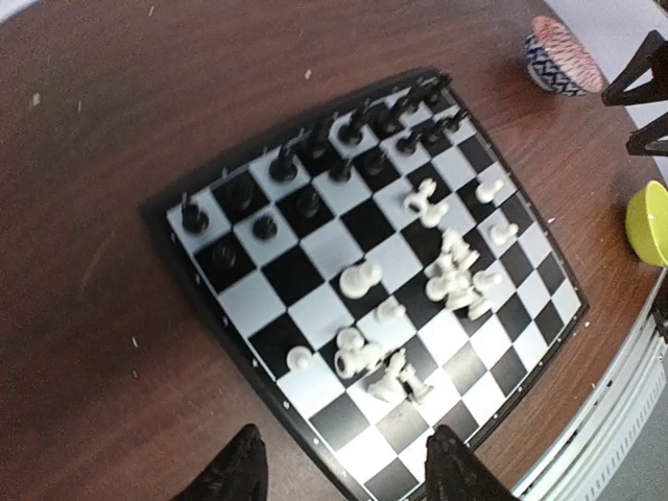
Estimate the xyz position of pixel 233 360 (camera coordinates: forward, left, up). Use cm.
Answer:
(20.5, 6.8, -6.2)

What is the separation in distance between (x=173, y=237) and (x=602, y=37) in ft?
2.323

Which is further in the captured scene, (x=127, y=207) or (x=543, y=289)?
(x=543, y=289)

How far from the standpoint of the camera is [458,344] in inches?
9.57

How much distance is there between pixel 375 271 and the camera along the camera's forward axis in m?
0.231

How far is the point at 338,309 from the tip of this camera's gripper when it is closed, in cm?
13.4

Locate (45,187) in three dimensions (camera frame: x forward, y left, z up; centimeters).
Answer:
(20.0, 23.0, 5.7)

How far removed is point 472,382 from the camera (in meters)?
0.241

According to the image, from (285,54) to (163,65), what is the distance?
4.24 inches

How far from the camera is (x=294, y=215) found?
0.754 ft

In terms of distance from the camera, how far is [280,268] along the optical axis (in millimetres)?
221

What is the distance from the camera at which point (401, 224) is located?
9.78 inches

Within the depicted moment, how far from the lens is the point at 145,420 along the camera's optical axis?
19.4 centimetres

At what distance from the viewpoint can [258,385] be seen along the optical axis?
8.08 inches

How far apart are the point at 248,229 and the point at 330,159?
7.7cm

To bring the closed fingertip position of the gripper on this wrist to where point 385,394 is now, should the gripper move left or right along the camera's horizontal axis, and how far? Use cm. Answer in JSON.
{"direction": "right", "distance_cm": 2.7}

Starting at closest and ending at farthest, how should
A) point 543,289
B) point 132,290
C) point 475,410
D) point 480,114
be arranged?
point 132,290
point 475,410
point 543,289
point 480,114

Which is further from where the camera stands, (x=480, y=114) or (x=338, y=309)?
(x=480, y=114)

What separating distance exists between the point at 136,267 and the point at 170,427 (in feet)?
0.363

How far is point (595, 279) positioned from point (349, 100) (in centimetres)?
31.7

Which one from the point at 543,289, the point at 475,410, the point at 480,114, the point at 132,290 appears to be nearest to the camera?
the point at 132,290

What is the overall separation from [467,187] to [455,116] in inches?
2.48

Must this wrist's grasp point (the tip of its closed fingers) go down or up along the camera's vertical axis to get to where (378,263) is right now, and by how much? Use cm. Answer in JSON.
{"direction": "up", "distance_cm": 5.1}

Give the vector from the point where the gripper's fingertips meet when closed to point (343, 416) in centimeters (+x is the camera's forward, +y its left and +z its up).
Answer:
(12.1, 0.1, -4.9)

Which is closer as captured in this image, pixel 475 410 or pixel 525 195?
pixel 475 410

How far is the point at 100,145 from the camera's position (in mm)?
218

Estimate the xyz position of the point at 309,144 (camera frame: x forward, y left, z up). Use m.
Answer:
(0.237, 0.024, 0.081)
